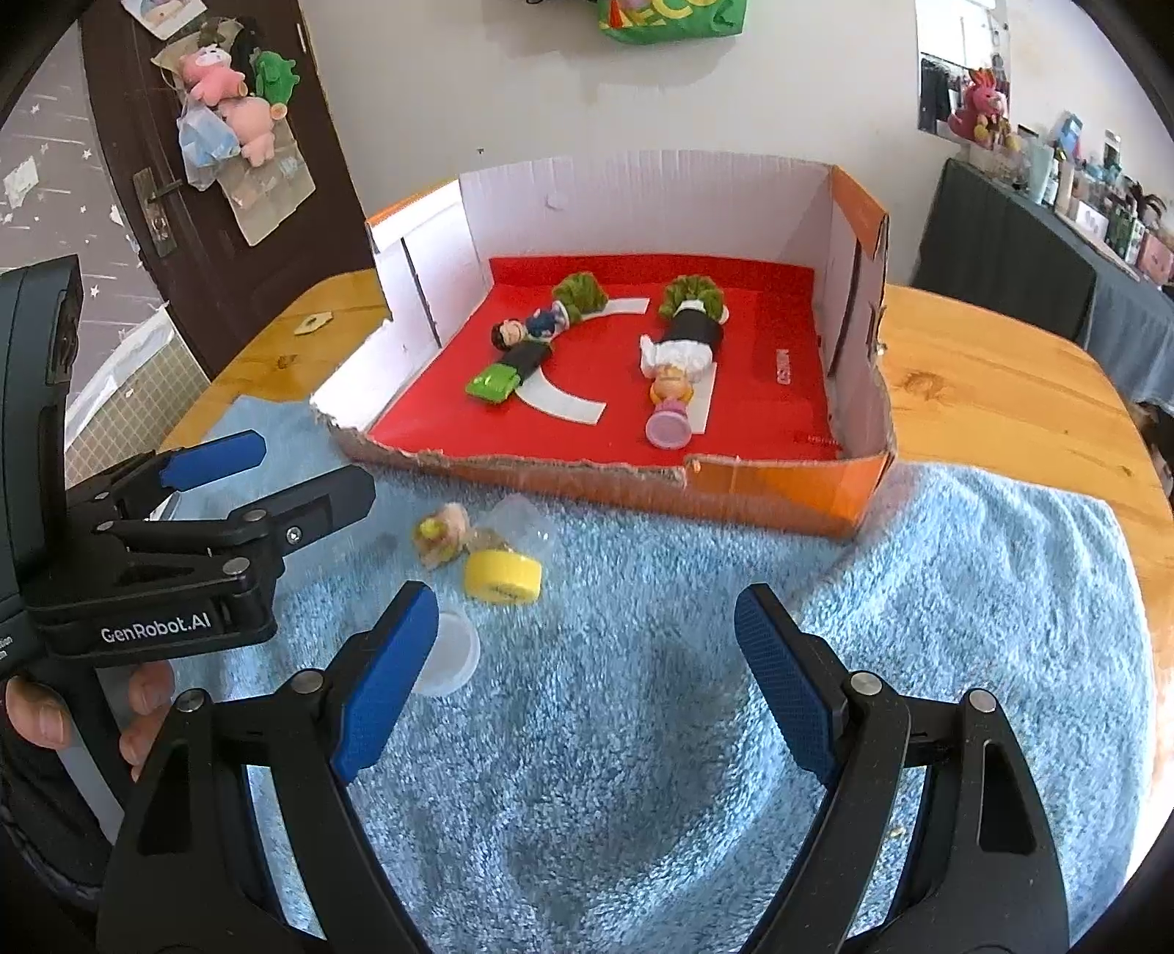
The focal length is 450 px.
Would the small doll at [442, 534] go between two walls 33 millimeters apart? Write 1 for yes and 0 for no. 1
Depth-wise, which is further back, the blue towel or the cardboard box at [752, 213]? The cardboard box.
